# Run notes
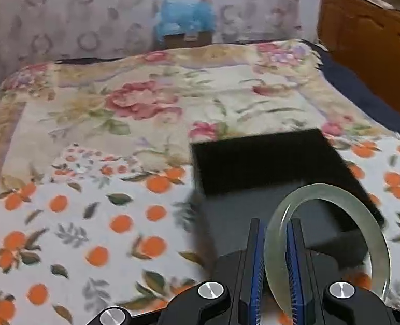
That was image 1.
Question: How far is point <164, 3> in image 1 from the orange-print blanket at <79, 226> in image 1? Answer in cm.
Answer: Approximately 188 centimetres.

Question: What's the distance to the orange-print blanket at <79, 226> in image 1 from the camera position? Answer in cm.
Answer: Approximately 29 centimetres.

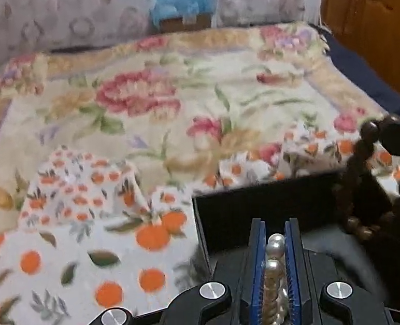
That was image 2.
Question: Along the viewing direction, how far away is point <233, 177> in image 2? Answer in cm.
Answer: Approximately 62 centimetres.

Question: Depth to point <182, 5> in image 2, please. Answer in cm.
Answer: Approximately 170 centimetres.

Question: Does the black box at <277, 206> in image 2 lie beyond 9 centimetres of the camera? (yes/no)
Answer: Yes.

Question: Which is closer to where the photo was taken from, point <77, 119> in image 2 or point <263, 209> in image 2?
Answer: Point <263, 209> in image 2.

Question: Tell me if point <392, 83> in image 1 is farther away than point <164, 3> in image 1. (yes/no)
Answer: No.

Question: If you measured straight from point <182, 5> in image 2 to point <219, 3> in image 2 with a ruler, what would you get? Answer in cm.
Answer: Approximately 26 centimetres.

